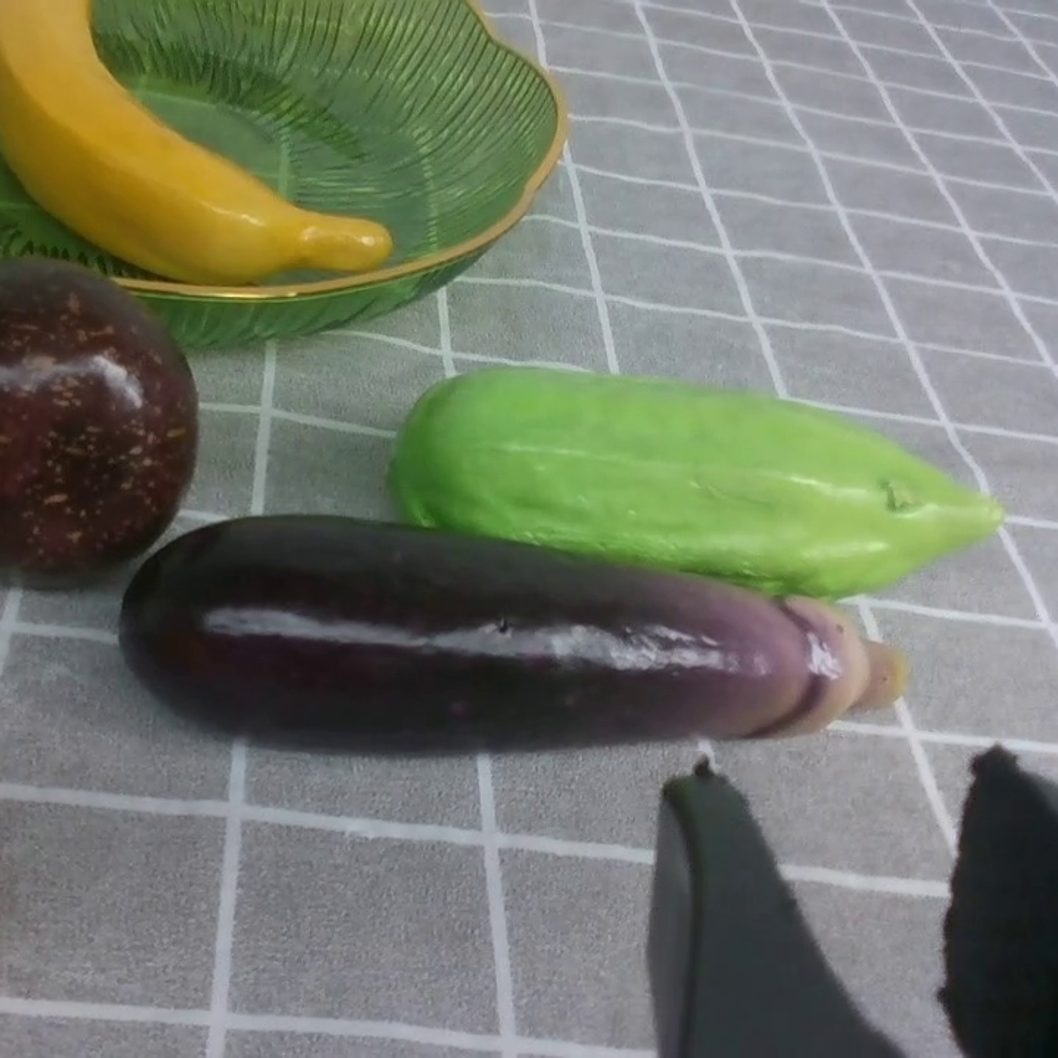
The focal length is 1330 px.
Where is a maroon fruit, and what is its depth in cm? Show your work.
Location: (34, 428)
Endpoints: (31, 259), (31, 573)
Span in pixels = 573 - 259 = 314 px
True span ≈ 5.9 cm
Distance = focal length * true span / span in pixels = 1330 * 5.9 / 314 = 25.0 cm
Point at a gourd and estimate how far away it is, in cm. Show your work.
Location: (733, 487)
Endpoints: (404, 423), (984, 536)
Span in pixels = sqrt((984 - 404)^2 + (536 - 423)^2) = 591 px
True span ≈ 13.1 cm
Distance = focal length * true span / span in pixels = 1330 * 13.1 / 591 = 29.5 cm
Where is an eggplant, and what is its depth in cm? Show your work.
Location: (328, 634)
Endpoints: (505, 750), (520, 543)
Span in pixels = sqrt((520 - 505)^2 + (750 - 543)^2) = 208 px
True span ≈ 4.0 cm
Distance = focal length * true span / span in pixels = 1330 * 4.0 / 208 = 25.6 cm
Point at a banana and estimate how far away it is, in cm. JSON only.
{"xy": [138, 188], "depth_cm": 34.0}
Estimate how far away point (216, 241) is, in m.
0.344
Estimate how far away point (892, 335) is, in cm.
40.5
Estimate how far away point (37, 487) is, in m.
0.245
